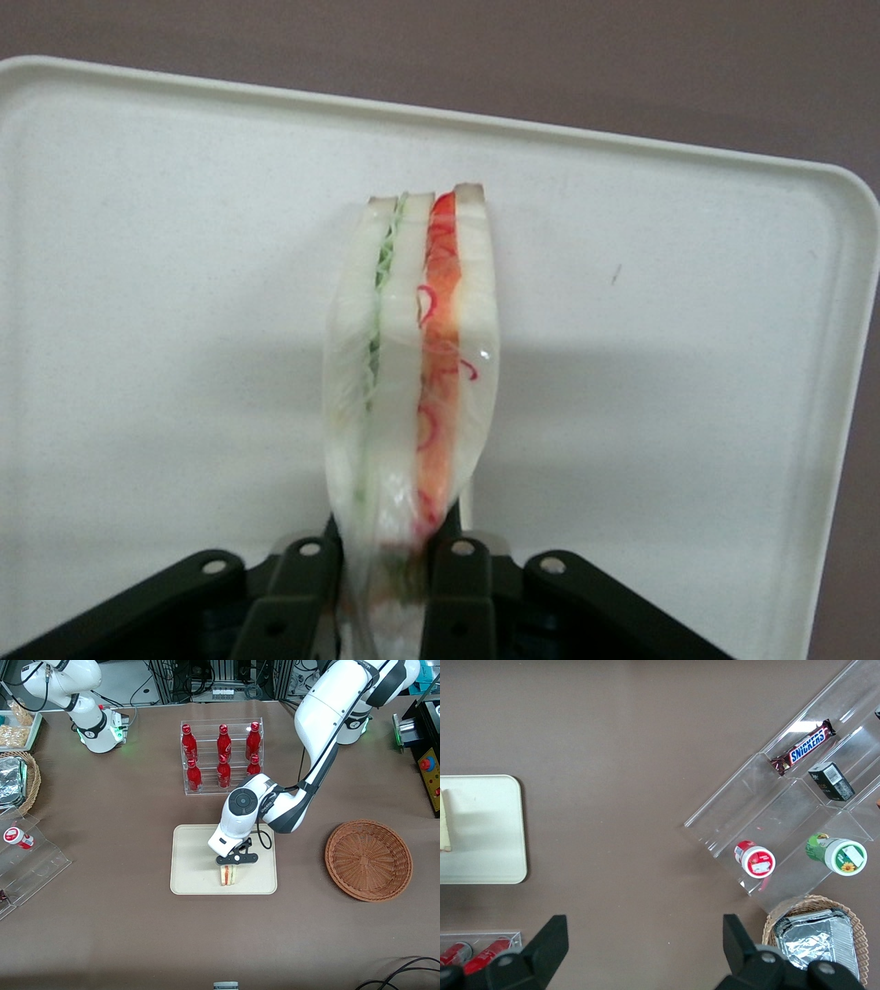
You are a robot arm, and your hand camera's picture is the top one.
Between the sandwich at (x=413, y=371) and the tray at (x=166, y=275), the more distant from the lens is the tray.
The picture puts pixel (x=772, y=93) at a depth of 22.8 cm.
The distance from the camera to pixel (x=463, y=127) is 21.4 cm.
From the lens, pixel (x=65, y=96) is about 19.7 cm away.
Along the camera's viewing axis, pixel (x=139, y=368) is 21.3 cm out.
